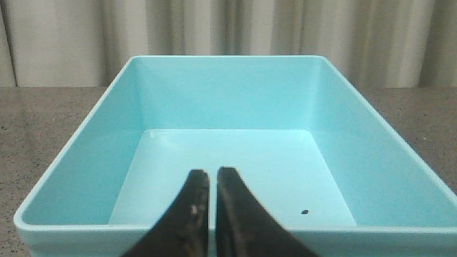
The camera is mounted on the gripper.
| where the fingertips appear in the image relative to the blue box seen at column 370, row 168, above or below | below |
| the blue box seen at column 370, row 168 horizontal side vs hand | right |
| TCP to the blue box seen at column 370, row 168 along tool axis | 18.1cm |
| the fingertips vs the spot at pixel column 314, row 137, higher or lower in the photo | lower |
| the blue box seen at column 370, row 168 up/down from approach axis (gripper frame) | 8.9cm down |
